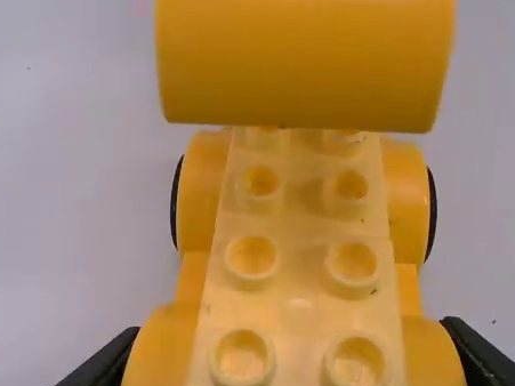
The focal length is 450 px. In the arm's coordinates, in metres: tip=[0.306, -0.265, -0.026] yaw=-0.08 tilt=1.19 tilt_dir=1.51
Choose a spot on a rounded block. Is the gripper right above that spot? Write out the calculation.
Rounded block: at (306, 22)
Spot straight below the gripper: (289, 347)
Error right in the image ≈ 0.006 m
Error up in the image ≈ 0.012 m
Image right, in the arm's axes = (cos(yaw), sin(yaw)) = (cos(-0.08), sin(-0.08)) = (0.997, -0.080)
Image up, in the arm's axes = (-sin(yaw), cos(yaw)) = (0.080, 0.997)
Move = error right × image right + error up × image up = 0.006 × (0.997, -0.080) + 0.012 × (0.080, 0.997) = (0.007, 0.011) m
Target = tip + move = (0.306, -0.265) + (0.007, 0.011) = (0.313, -0.254) m
Distance to move = √(0.007² + 0.011²) = 0.013 m
Lined up (within 0.02 m)? 0.013 < 0.02, so yes
